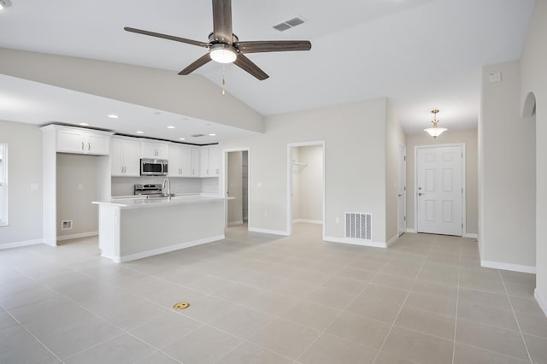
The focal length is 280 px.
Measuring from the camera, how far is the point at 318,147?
27.6 feet

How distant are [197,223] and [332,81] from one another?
144 inches

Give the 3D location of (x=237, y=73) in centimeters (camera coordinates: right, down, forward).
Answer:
(-67, -201, 525)

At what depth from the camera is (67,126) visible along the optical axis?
562 centimetres

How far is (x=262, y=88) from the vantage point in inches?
222

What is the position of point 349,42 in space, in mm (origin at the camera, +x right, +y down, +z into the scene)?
(1075, -1965, 4000)

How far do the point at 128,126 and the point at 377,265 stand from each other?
533 centimetres

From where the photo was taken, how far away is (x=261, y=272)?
154 inches

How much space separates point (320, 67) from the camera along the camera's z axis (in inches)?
185

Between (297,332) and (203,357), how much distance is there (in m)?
0.77

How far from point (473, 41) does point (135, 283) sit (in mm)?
5222

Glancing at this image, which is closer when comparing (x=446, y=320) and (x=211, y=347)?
(x=211, y=347)

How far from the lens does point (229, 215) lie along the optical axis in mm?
8148

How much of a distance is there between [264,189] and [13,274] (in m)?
4.65

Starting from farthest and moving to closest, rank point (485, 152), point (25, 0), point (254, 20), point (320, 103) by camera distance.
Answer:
point (320, 103)
point (485, 152)
point (254, 20)
point (25, 0)

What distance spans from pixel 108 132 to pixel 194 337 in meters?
5.46

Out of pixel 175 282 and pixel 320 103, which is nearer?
pixel 175 282

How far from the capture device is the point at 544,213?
267cm

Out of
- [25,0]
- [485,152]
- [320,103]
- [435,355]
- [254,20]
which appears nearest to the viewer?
[435,355]

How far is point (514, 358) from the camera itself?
2012 millimetres

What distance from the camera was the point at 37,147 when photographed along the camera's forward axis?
5664 millimetres

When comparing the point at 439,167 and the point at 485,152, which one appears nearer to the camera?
the point at 485,152

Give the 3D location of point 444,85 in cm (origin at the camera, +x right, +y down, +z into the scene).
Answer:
(279, -158, 464)
